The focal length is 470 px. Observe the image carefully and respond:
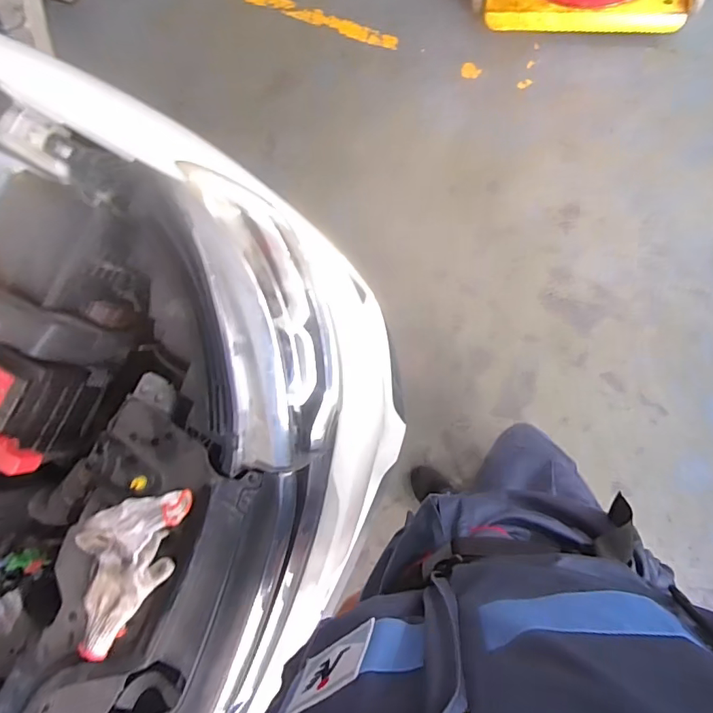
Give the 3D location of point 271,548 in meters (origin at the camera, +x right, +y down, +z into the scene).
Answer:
(-0.116, 0.278, 0.709)

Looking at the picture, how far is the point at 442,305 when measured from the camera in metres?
1.390

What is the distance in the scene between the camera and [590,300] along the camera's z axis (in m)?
1.301

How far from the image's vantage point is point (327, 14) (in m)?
1.598

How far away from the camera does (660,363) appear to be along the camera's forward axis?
124.4 cm

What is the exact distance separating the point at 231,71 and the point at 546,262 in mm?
1249

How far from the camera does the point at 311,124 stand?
161.8 cm

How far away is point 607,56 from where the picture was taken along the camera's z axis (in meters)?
1.389

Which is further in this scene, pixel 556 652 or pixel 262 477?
pixel 262 477

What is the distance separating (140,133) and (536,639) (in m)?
0.837

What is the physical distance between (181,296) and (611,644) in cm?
65.5

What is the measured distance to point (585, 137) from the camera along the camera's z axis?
4.361ft

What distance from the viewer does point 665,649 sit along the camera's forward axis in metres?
0.242

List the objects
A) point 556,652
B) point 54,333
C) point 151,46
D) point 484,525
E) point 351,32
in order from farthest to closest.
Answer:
point 151,46
point 351,32
point 54,333
point 484,525
point 556,652

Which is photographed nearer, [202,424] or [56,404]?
[202,424]

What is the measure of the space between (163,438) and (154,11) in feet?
5.824

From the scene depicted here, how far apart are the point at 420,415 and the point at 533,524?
94.9 cm

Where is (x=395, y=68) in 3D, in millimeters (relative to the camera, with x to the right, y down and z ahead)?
(138, -940, 1520)

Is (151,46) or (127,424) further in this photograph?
(151,46)

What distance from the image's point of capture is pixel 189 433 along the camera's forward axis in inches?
28.08

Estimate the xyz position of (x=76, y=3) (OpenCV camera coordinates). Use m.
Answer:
(-0.987, -1.271, 1.829)

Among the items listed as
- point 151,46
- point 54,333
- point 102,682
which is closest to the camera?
point 102,682

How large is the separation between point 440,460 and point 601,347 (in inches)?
22.75
